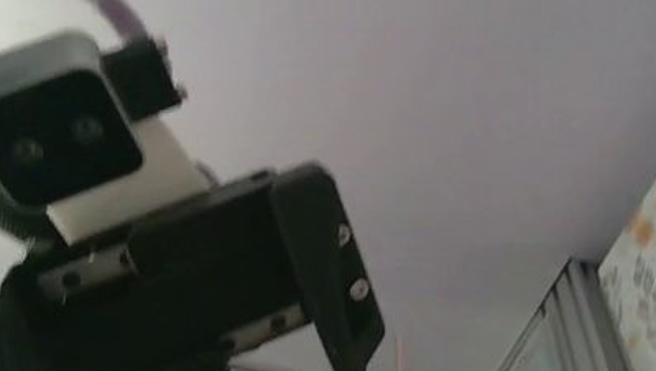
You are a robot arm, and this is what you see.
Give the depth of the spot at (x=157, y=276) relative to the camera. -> 24.6 centimetres
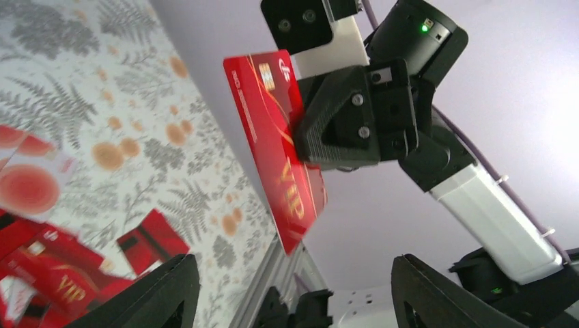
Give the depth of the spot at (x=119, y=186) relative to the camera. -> 39.0 centimetres
